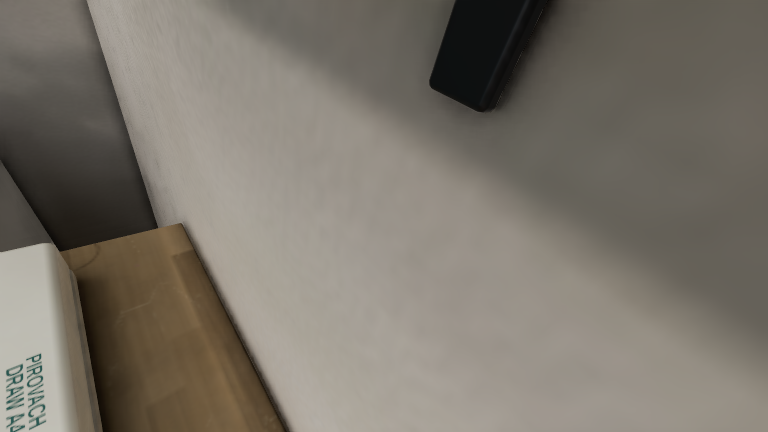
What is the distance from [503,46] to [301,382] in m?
0.296

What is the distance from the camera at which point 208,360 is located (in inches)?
15.66

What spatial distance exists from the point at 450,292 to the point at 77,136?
4.750ft

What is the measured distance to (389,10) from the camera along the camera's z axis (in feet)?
0.272

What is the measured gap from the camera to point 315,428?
269mm

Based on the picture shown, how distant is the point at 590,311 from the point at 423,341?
6.4 cm

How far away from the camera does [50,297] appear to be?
0.333m

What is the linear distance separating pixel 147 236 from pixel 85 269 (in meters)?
0.096

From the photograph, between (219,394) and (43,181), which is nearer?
(219,394)

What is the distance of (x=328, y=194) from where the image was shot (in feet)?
0.446

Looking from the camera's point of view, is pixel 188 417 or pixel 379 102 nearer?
pixel 379 102

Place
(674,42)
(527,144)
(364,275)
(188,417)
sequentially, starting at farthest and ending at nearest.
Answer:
(188,417) > (364,275) > (527,144) > (674,42)

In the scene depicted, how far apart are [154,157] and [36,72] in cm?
62.7

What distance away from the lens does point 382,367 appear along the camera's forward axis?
0.143 m

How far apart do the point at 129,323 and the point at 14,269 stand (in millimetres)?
139

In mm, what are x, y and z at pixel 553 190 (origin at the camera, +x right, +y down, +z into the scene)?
(39, -6, 64)

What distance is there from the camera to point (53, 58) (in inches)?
33.44

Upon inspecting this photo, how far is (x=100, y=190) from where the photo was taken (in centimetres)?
112.5

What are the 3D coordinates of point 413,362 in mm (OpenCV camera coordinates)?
(13, 64, 122)

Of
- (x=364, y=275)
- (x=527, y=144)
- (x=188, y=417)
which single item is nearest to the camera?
(x=527, y=144)

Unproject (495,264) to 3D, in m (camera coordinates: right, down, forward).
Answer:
(0.032, 0.014, 0.080)

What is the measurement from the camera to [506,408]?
92 mm
